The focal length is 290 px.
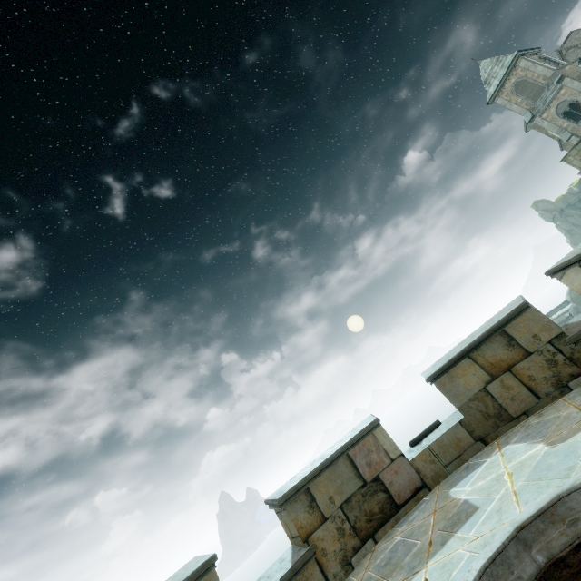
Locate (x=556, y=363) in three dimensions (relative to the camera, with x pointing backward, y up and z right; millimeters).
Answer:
(-4770, -1200, 4375)

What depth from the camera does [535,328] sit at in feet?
16.2

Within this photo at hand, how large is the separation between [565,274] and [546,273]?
26cm

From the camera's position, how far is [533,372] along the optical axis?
4957 mm

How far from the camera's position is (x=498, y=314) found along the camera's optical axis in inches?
218

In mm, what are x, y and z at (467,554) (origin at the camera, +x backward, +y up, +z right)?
(-3004, -2727, 1826)

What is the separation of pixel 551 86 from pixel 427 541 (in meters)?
48.9

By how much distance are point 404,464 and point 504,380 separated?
235 centimetres

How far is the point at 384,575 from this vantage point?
12.4ft

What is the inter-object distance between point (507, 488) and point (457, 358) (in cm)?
236

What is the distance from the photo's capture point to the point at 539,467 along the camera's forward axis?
3455 millimetres

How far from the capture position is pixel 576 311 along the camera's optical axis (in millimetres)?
41312

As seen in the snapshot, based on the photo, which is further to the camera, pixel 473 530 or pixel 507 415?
pixel 507 415

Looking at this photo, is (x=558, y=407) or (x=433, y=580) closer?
(x=433, y=580)

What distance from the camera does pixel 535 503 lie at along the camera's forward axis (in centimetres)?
284

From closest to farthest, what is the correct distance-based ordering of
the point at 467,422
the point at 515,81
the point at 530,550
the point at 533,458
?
the point at 530,550 < the point at 533,458 < the point at 467,422 < the point at 515,81

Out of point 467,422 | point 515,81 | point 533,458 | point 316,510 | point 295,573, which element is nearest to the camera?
point 533,458

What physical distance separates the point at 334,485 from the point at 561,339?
4.54 m

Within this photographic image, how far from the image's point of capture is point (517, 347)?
509 centimetres

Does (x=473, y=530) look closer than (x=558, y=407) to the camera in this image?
Yes

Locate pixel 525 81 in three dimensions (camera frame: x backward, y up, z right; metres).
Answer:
(-35.38, 25.48, 28.58)

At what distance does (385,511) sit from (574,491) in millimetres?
3235

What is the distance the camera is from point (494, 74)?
3806 cm
